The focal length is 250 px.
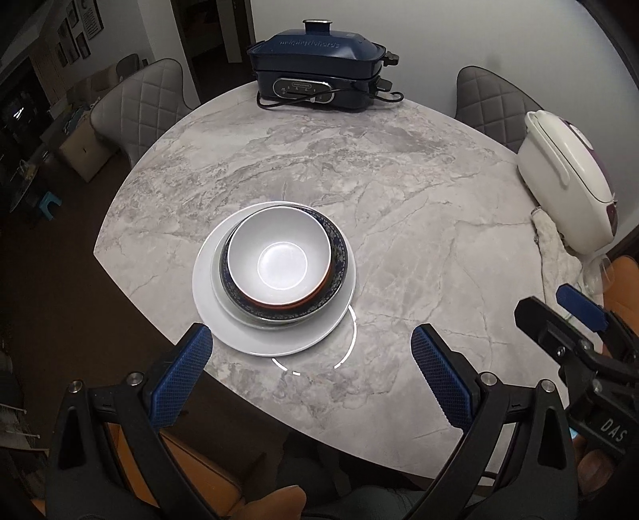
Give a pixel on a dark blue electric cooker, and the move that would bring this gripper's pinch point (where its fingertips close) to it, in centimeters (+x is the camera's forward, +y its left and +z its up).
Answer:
(319,72), offset (30.4, -1.7, 44.1)

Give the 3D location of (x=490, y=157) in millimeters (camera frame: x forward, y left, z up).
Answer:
(465, -450, 248)

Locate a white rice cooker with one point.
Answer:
(566, 184)

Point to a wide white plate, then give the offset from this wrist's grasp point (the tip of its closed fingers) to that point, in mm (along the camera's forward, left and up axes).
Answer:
(276, 340), offset (153, 43, -66)

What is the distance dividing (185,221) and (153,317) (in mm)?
172

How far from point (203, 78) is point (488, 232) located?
3.29 meters

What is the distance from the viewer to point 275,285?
0.912 ft

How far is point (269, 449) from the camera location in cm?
80.9

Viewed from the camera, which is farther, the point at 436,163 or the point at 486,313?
the point at 436,163

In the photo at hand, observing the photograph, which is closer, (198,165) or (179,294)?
(179,294)

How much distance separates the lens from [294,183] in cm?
41.5

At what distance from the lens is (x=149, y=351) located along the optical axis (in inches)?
39.98

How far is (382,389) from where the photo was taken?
26.8 cm

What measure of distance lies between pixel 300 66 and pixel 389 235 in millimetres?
424

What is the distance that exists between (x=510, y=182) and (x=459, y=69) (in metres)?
0.58

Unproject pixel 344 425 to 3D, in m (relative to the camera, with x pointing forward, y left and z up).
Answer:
(0.249, -0.039, -0.206)

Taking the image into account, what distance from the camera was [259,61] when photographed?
444 mm

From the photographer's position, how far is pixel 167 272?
345 millimetres

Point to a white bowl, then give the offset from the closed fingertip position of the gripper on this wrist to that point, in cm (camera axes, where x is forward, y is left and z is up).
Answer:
(279, 260), offset (15.8, 3.8, 3.0)

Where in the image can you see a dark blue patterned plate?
(340, 256)

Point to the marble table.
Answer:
(399, 223)

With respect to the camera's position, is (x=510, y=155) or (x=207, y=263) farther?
(x=510, y=155)

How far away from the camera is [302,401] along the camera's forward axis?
0.26 m
